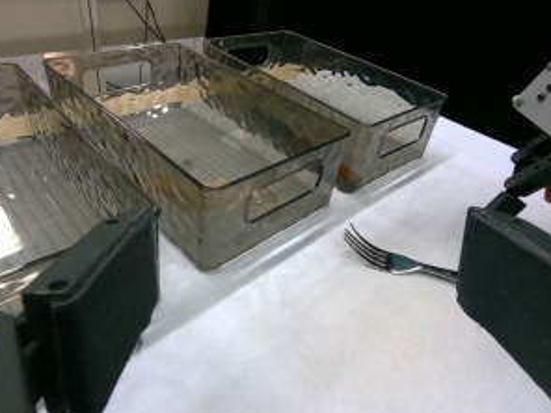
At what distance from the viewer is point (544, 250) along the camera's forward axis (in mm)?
75

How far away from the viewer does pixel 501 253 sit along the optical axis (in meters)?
0.083

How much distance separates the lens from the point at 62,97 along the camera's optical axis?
37.2 centimetres

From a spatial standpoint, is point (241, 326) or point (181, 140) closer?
point (241, 326)

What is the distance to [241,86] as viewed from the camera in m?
0.422

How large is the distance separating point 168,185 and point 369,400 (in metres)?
0.187

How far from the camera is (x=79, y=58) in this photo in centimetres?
40.0

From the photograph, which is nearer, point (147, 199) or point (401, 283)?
point (147, 199)

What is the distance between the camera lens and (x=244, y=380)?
0.235 metres

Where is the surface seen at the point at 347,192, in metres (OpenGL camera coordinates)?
(0.072, 0.014, -0.404)

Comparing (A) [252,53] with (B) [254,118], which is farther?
(A) [252,53]

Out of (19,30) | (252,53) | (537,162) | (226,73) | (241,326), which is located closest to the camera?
(241,326)

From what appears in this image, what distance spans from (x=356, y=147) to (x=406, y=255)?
0.107m

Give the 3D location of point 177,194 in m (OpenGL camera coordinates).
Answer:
(-0.067, 0.008, -0.277)

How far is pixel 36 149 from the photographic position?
38.7cm

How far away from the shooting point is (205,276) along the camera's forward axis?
29.4 centimetres

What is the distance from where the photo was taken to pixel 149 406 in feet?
0.711

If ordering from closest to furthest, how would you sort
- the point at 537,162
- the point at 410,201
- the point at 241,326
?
the point at 241,326, the point at 537,162, the point at 410,201

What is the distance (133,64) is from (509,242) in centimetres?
44.9

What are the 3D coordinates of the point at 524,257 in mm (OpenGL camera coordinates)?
(48, -10, -77)

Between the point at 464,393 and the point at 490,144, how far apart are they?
395 mm

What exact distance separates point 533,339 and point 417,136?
395mm

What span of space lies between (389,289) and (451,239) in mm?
100
